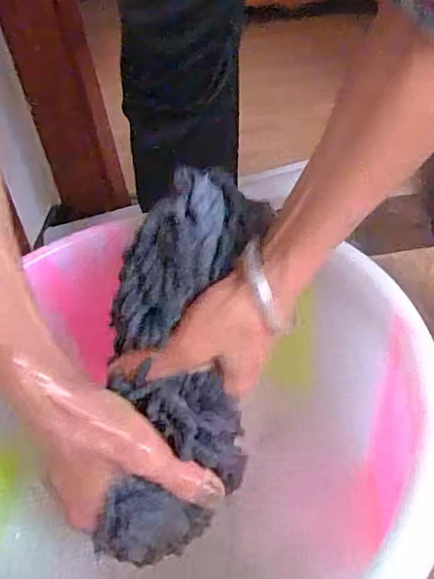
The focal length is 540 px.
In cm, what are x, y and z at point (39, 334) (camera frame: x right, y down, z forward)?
(-9.8, 1.9, 33.0)

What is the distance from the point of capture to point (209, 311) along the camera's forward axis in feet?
1.116

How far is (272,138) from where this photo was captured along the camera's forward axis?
1.345 metres

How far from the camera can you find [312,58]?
4.269 feet

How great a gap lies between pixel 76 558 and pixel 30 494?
5.4cm

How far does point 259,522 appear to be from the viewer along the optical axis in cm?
43.5

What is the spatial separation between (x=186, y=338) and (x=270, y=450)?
158 mm

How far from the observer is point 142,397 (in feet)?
1.137

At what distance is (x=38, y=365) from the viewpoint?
1.069ft

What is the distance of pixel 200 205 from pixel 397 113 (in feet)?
0.485

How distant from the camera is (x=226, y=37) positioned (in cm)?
52.7

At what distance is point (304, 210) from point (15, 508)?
0.979ft

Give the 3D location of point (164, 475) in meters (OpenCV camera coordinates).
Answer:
(-0.027, 0.099, 0.346)

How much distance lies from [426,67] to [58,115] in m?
0.628

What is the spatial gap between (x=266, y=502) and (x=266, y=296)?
186 mm

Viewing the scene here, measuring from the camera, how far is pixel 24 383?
321 mm

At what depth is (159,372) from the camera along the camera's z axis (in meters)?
0.348

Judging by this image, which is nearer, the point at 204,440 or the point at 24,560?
the point at 204,440

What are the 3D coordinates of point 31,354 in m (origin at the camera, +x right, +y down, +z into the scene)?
(-0.100, 0.029, 0.325)
